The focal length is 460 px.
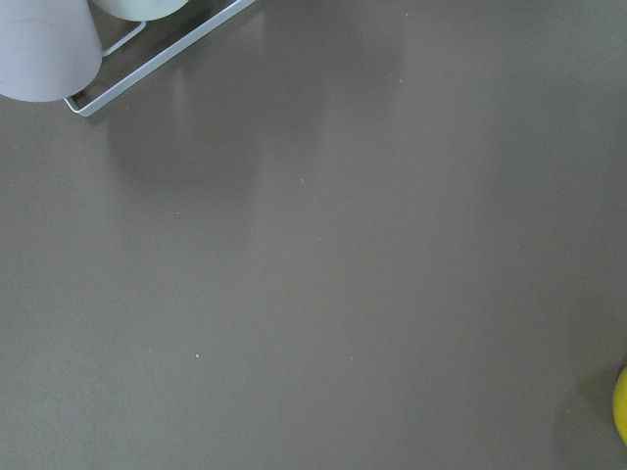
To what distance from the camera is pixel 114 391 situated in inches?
14.66

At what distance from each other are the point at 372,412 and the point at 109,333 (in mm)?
225

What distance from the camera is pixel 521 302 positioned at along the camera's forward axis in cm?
37.2

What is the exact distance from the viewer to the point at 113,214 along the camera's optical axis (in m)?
0.366

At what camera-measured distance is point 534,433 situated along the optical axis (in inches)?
14.81

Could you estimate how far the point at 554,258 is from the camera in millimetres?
371

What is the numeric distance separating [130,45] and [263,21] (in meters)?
0.106

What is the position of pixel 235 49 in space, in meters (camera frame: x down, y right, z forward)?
(-0.149, -0.062, 0.361)

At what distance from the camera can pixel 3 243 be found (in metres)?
0.366

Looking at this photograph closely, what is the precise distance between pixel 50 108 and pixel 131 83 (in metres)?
0.068

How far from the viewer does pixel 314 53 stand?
0.362 metres

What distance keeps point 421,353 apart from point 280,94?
0.239 metres

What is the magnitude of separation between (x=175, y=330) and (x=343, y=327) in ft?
0.447

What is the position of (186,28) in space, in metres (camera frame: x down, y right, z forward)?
(-0.164, -0.100, 0.356)

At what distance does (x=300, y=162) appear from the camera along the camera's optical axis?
1.198 feet

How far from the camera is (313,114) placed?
0.364m

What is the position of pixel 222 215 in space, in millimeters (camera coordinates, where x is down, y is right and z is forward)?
(-18, -73, 367)

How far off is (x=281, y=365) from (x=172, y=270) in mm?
117
